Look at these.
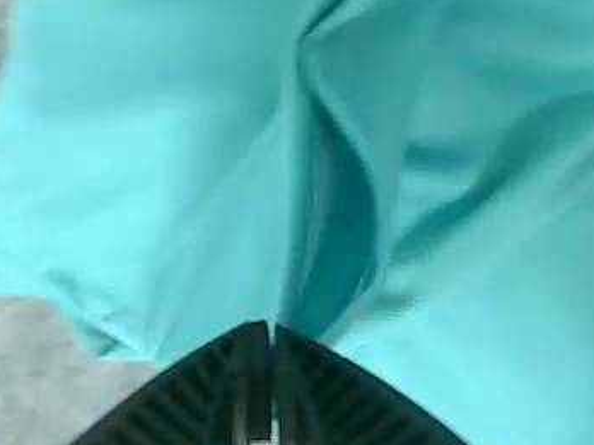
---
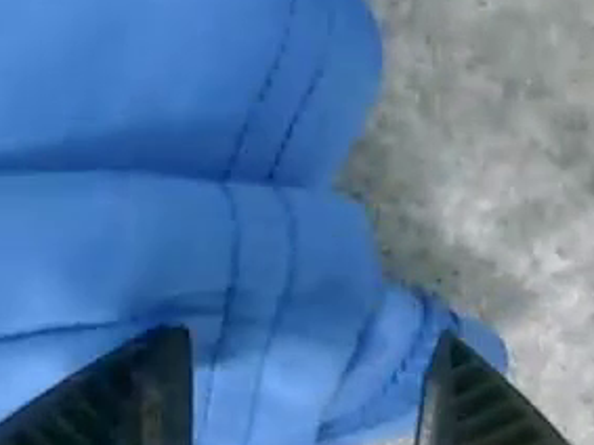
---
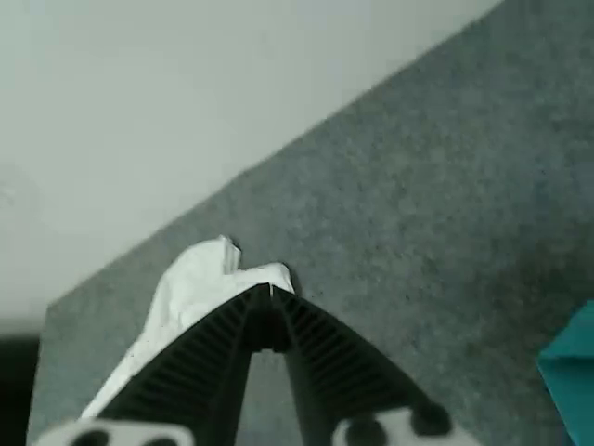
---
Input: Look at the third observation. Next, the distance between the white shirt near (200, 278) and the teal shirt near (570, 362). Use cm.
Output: 36.4
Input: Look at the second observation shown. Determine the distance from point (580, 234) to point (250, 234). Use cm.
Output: 5.3
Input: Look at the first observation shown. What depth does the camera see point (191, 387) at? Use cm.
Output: 11.5
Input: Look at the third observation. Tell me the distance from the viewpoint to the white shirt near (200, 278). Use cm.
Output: 49.1
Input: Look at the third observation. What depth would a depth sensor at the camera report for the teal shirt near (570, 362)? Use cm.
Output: 28.3
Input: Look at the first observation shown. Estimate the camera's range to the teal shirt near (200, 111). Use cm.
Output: 23.1
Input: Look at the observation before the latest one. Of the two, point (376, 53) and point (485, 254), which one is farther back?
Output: point (485, 254)
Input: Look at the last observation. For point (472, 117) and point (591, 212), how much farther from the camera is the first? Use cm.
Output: 11.6
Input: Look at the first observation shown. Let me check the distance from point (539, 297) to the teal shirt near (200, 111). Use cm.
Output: 11.7
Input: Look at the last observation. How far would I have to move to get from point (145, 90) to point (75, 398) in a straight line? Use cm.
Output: 38.5
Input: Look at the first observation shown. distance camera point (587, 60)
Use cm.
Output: 21.3
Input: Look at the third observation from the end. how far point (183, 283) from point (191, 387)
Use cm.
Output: 13.2
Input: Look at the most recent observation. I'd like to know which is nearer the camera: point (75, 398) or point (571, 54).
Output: point (571, 54)
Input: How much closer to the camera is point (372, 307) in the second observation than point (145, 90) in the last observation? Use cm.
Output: 33.1
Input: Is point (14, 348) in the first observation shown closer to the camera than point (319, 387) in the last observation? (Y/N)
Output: N.
